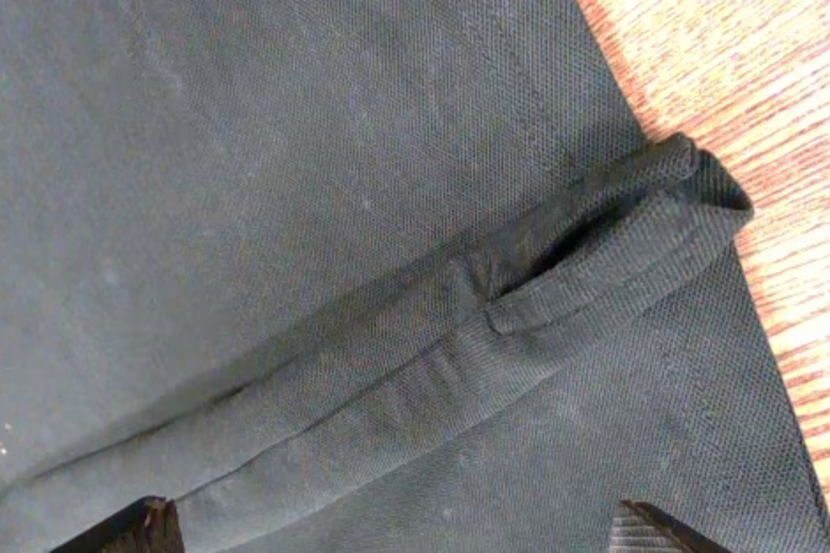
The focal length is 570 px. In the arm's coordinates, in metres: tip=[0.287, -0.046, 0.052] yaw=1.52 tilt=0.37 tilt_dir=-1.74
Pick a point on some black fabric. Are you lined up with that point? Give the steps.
Black fabric: at (285, 271)
Going straight down, the gripper lands at: (483, 367)
Gap right in the picture: about -0.060 m
Gap up in the picture: about 0.018 m
Picture right, in the arm's axes = (cos(yaw), sin(yaw)) = (cos(1.52), sin(1.52)) = (0.051, 0.999)
Picture up, in the arm's axes = (-sin(yaw), cos(yaw)) = (-0.999, 0.051)
Move = gap right * picture right + gap up * picture up = -0.060 * (0.051, 0.999) + 0.018 * (-0.999, 0.051) = (-0.021, -0.059) m
Target = tip + move = (0.287, -0.046) + (-0.021, -0.059) = (0.266, -0.105) m
Distance to move = sqrt((-0.021)^2 + (-0.059)^2) = 0.063 m
Lined up (within 0.02 m)? 0.063 >= 0.02, so no
